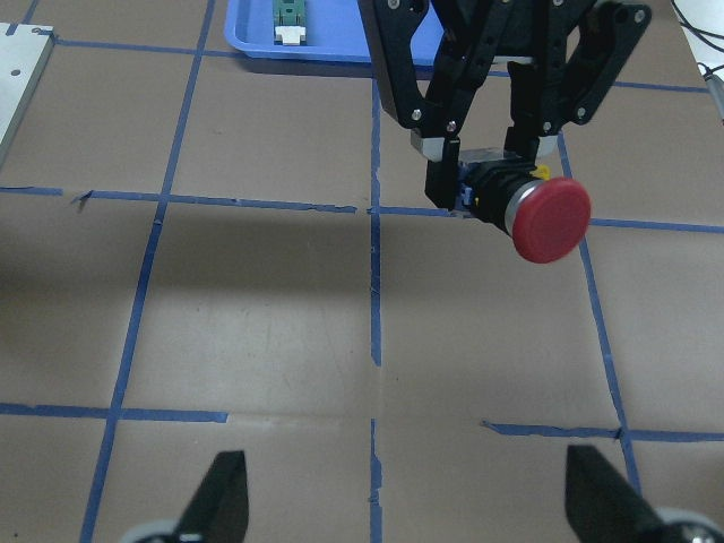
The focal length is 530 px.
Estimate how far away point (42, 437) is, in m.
0.45
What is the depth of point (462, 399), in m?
0.50
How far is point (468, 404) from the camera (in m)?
0.50
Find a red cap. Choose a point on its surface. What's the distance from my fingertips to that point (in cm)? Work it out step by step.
Where the fingertips would meet: pixel (403, 462), depth ≈ 16.0 cm
Red cap: pixel (554, 215), depth ≈ 27.6 cm
Forward = object depth − fingertip depth = 27.6 − 16.0 = 11.6 cm
Right of the fingertips ≈ 8.8 cm
Down from the fingertips ≈ -8.8 cm
Straight-line distance = √(forward² + right² + down²) = √(11.6² + 8.8² + (-8.8)²) = 17.0 cm
